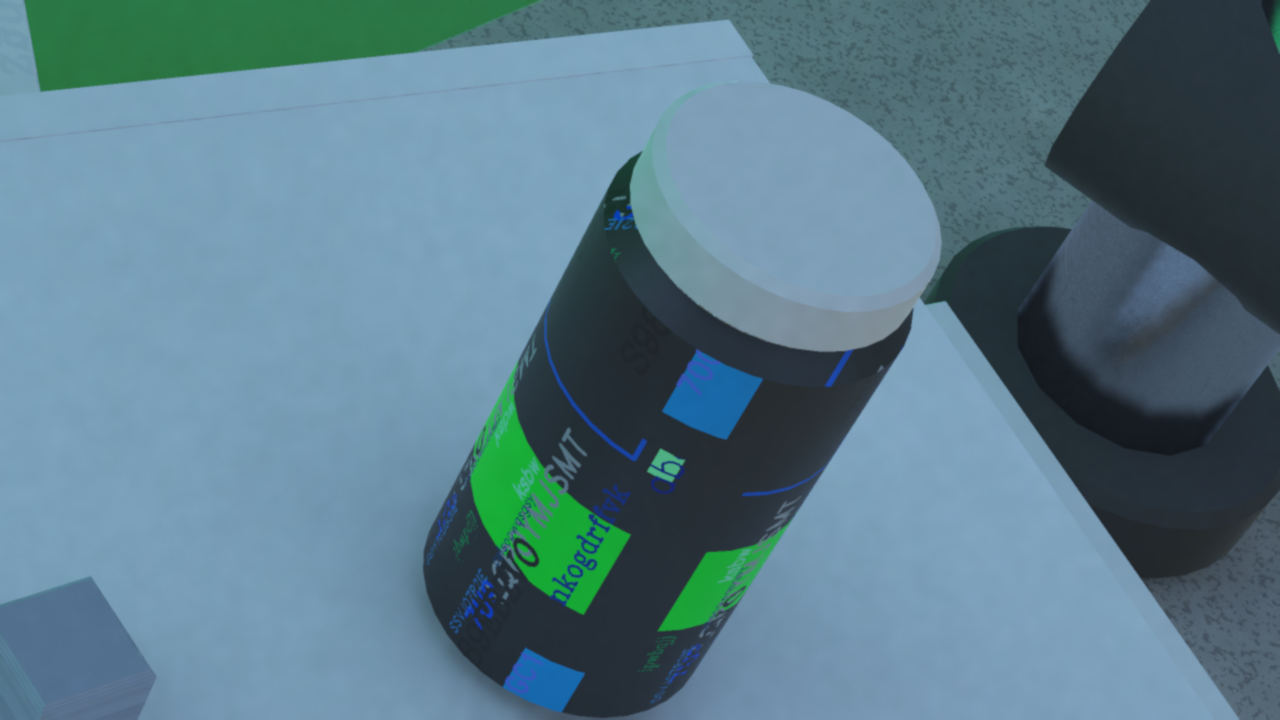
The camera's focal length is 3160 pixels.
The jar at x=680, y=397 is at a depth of 58.4 centimeters.
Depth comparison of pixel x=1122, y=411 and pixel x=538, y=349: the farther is pixel x=1122, y=411.
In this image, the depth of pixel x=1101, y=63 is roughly 127.3 centimeters.
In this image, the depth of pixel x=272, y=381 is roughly 68.8 centimeters.
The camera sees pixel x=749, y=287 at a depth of 56.6 centimeters.
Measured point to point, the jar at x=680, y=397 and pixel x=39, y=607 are 12.6 centimeters apart.
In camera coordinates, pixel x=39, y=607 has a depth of 59.1 centimeters.
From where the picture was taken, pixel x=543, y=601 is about 62.8 centimeters away.
